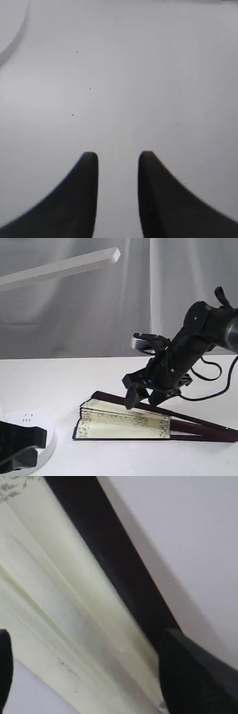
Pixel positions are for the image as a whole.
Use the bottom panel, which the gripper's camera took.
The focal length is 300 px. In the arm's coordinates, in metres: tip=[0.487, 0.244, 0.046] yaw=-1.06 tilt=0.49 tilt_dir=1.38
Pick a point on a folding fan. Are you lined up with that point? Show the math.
Folding fan: pixel (55, 591)
Where the gripper would land: (120, 626)
Offset right in the image ≈ -0.043 m
Offset up in the image ≈ 0.019 m
Image right, in the arm's axes = (cos(yaw), sin(yaw)) = (cos(-1.06), sin(-1.06)) = (0.489, -0.872)
Image up, in the arm's axes = (-sin(yaw), cos(yaw)) = (0.872, 0.489)
Move = offset right * image right + offset up * image up = -0.043 * (0.489, -0.872) + 0.019 * (0.872, 0.489) = (-0.004, 0.047) m
New position = tip + move = (0.487, 0.244) + (-0.004, 0.047) = (0.483, 0.291) m
Length of the move = sqrt((-0.004)^2 + 0.047^2) = 0.047 m
Lined up (within 0.02 m)? 0.047 >= 0.02, so no
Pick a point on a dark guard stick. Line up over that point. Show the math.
Dark guard stick: pixel (114, 562)
Where the gripper would land: (120, 626)
Offset right in the image ≈ -0.004 m
Offset up in the image ≈ 0.038 m
Image right, in the arm's axes = (cos(yaw), sin(yaw)) = (cos(-1.06), sin(-1.06)) = (0.489, -0.872)
Image up, in the arm's axes = (-sin(yaw), cos(yaw)) = (0.872, 0.489)
Move = offset right * image right + offset up * image up = -0.004 * (0.489, -0.872) + 0.038 * (0.872, 0.489) = (0.031, 0.022) m
New position = tip + move = (0.487, 0.244) + (0.031, 0.022) = (0.518, 0.266) m
Length of the move = sqrt(0.031^2 + 0.022^2) = 0.038 m
Already lined up (within 0.02 m)? 0.038 >= 0.02, so no
